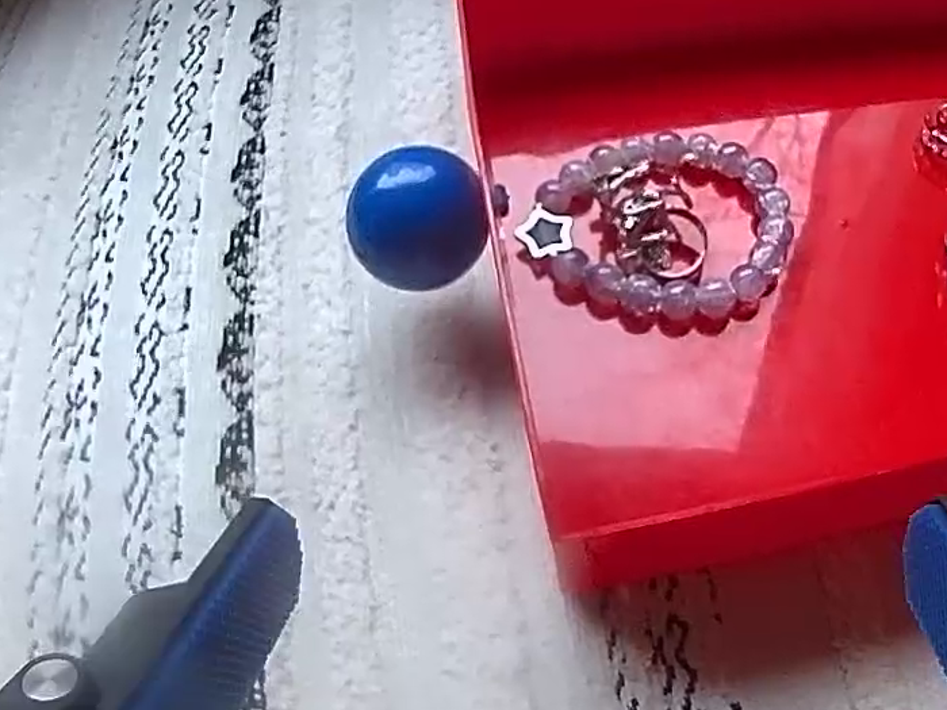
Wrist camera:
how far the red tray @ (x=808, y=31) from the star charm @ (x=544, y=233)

About 4.8 in apart.

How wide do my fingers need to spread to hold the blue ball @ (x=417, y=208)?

About 1.3 in, judging by the image.

